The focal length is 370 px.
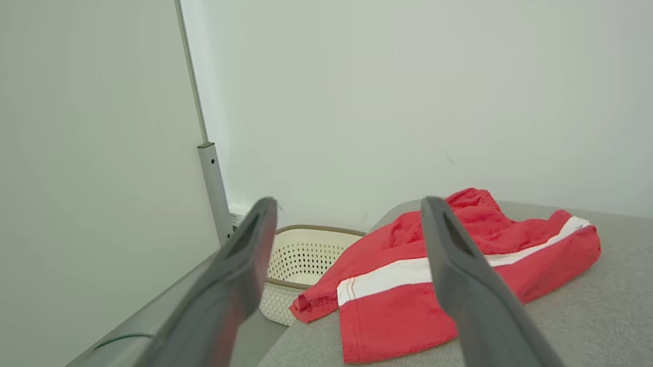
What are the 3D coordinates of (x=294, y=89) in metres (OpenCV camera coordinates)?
(-0.073, -0.216, 0.836)

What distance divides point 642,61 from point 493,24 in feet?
0.763

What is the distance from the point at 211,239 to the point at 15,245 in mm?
436

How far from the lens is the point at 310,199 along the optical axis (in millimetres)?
918

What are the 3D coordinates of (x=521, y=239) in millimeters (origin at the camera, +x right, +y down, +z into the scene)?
(210, 60, 384)

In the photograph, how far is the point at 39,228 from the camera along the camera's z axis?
2.044ft

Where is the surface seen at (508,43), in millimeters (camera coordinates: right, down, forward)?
(311, -241, 600)

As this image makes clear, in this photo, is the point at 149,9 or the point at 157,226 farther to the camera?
the point at 157,226

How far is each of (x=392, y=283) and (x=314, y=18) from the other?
23.71 inches

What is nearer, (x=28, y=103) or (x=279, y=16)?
(x=28, y=103)

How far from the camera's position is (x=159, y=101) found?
2.628 feet

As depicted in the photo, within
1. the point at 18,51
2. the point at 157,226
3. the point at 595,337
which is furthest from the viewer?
the point at 157,226

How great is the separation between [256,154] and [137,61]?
340 mm

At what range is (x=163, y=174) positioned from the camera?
32.72 inches

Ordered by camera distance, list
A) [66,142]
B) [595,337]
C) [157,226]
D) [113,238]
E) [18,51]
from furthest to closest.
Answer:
[157,226] → [113,238] → [66,142] → [18,51] → [595,337]

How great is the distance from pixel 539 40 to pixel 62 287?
0.933m

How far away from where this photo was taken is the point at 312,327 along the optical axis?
366mm

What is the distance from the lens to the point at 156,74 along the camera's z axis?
0.788m

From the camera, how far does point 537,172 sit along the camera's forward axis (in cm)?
64.2

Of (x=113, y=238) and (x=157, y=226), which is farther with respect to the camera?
(x=157, y=226)

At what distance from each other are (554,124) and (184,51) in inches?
31.01

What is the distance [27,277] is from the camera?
61.5 cm

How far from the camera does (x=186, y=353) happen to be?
6.5cm
